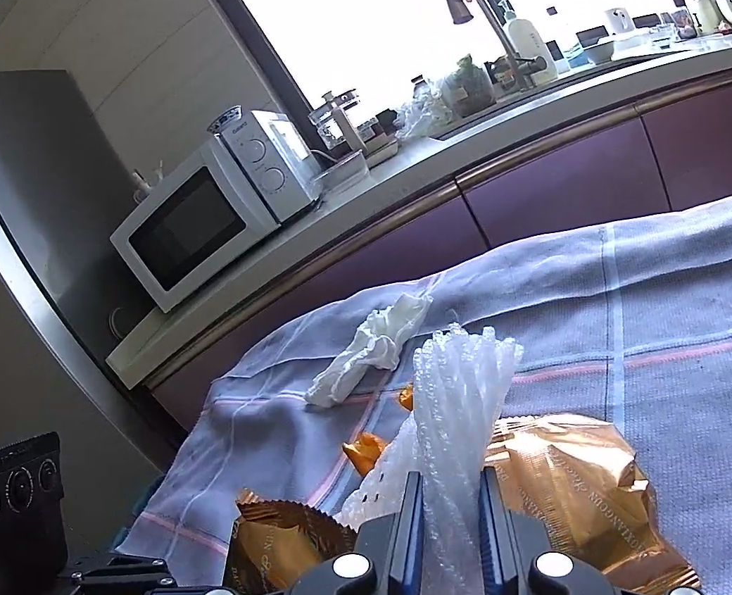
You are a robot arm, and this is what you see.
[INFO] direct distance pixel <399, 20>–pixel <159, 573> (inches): 53.7
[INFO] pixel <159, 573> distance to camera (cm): 17.7
